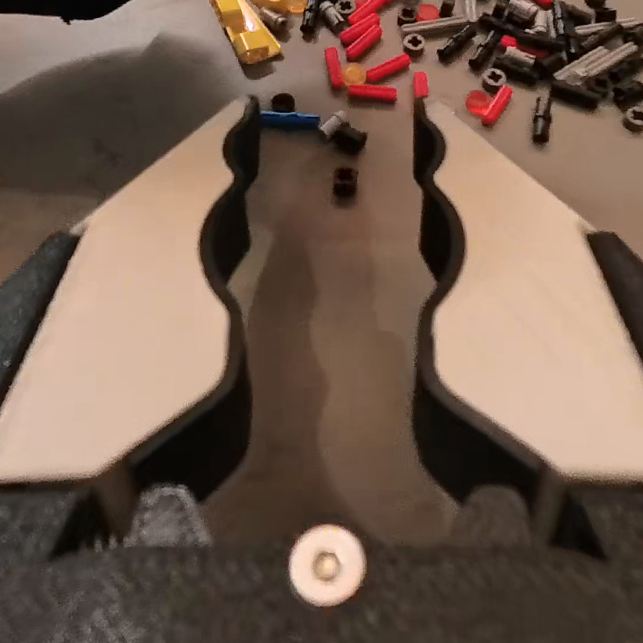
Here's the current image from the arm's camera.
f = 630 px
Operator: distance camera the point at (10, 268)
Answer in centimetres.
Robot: It's roughly 18.1 cm from the lens.
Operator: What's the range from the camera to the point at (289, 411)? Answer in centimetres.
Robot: Close to 17.0 cm.
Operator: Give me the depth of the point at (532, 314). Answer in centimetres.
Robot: Estimated at 8.2 cm.
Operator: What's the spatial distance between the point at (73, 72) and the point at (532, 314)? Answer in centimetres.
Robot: Estimated: 18.1 cm.
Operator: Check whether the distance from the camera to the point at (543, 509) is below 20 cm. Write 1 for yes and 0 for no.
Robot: 1
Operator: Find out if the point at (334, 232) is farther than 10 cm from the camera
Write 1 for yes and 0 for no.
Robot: 1
